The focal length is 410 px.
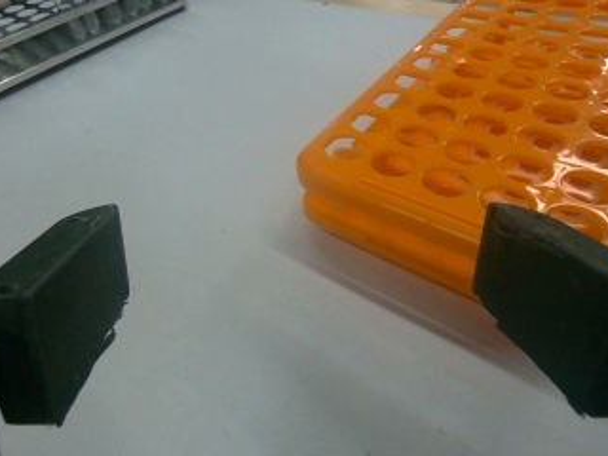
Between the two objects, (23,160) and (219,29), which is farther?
(219,29)

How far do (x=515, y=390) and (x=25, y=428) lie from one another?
18.7 cm

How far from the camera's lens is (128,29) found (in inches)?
16.04

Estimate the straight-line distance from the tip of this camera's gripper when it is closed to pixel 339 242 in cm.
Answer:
10.1

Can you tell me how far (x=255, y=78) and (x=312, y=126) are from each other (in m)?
0.087

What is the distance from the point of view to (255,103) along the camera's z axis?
0.309 m

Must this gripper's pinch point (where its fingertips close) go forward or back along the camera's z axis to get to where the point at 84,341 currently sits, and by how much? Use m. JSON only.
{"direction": "back", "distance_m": 0.039}

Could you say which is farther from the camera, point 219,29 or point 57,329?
point 219,29

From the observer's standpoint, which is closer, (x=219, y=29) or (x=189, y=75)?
(x=189, y=75)

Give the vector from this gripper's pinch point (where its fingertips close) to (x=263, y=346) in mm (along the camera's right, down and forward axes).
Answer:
(-17, 44, 61)

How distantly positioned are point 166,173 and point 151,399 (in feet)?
0.474

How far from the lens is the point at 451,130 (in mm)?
188

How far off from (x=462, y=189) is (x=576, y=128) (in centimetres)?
6.5

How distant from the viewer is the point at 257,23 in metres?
0.414

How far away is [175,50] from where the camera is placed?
38.5 centimetres

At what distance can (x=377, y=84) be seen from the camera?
0.222m

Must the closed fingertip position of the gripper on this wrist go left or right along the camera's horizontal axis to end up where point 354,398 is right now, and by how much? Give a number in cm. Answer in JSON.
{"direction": "right", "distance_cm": 1.9}

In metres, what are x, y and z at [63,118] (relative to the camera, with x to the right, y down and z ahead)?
(-0.189, -0.086, 0.309)

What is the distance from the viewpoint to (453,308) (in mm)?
184

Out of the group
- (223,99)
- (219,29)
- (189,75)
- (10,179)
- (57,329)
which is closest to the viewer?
(57,329)

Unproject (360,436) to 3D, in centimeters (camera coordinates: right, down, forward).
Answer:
(2.0, 7.4, 14.9)

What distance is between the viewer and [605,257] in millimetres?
73

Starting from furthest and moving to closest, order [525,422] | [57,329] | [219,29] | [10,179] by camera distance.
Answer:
[219,29], [10,179], [525,422], [57,329]

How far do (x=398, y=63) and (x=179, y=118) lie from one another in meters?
0.159

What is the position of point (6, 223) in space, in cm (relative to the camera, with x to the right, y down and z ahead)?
(-17.7, -0.3, 23.1)

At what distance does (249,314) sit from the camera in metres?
0.184

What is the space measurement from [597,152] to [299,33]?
0.954ft
